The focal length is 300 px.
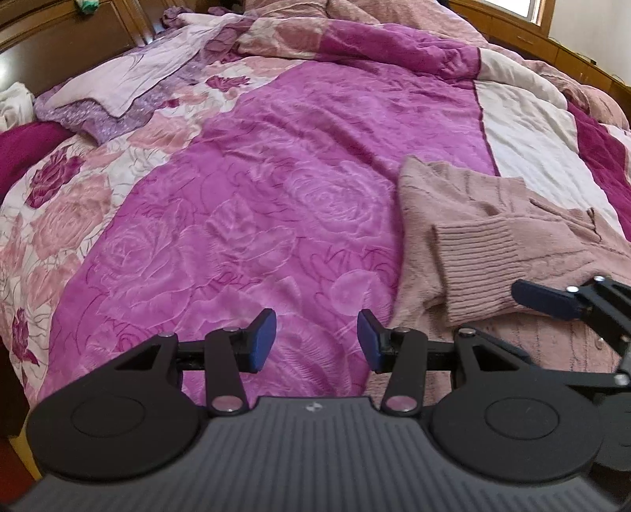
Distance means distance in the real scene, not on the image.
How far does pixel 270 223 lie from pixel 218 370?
186 millimetres

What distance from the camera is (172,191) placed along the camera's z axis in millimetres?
276

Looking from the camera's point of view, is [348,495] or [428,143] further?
[428,143]

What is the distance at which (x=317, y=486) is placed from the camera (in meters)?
0.04

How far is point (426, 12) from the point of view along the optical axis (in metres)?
0.79

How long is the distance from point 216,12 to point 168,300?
1.43m

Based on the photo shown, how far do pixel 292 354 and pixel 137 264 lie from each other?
0.15 meters

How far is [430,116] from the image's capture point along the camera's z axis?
0.44m

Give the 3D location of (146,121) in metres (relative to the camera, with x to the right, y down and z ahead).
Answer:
(-0.263, -0.196, 0.376)

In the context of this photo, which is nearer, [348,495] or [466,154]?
[348,495]

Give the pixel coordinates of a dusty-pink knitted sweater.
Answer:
(465, 205)

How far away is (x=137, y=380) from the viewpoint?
61 millimetres

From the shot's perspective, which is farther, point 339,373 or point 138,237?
point 138,237

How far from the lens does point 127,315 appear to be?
0.18m

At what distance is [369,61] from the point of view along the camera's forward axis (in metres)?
0.58

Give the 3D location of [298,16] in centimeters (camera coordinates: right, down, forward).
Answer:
(-5.3, -70.6, 69.7)

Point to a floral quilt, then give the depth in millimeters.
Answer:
(71, 213), 250 millimeters

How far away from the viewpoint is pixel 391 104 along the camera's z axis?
443mm

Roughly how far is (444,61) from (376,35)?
0.18m

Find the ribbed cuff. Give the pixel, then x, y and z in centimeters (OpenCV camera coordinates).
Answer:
(481,272), at (12.4, 1.9, 19.4)

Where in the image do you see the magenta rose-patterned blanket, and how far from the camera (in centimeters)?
[276,189], 28.2 centimeters
